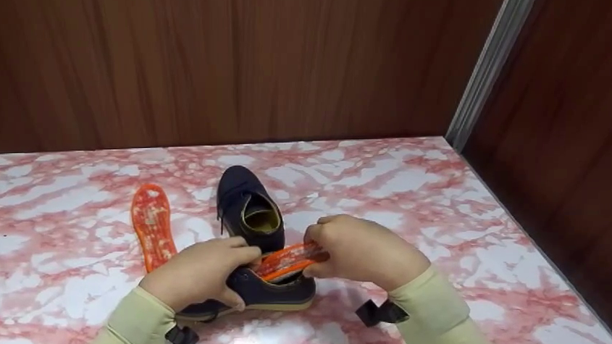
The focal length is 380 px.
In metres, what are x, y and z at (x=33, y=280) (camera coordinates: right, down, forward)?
(-0.450, 0.180, 0.563)

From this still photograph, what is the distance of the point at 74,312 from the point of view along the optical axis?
53.5 centimetres

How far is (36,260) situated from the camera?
59.2cm

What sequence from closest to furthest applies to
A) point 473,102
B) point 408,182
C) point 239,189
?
point 239,189, point 408,182, point 473,102

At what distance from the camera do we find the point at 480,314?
0.64 m

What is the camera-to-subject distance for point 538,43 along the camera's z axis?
83.2 centimetres

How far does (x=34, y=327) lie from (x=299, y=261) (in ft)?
1.34

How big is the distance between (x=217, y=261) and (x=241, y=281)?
69 mm

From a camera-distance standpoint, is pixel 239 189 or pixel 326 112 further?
pixel 326 112

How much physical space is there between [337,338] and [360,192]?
1.109 ft

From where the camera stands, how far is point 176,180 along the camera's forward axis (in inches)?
31.28

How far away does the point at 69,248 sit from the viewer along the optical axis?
0.62 metres

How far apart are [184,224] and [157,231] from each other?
5.3 cm

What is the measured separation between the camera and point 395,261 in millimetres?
448

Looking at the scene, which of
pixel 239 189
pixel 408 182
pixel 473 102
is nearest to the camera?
pixel 239 189

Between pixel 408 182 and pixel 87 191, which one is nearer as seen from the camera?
pixel 87 191

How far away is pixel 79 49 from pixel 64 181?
27.6 centimetres

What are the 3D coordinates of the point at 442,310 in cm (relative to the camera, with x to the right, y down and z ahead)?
(14.5, 15.0, 43.6)

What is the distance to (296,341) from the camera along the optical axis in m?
0.56

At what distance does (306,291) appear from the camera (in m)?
0.57

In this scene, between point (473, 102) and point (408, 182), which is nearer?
point (408, 182)

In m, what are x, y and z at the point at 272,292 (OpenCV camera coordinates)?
(-0.049, 0.175, 0.545)

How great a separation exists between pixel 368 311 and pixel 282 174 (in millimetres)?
423
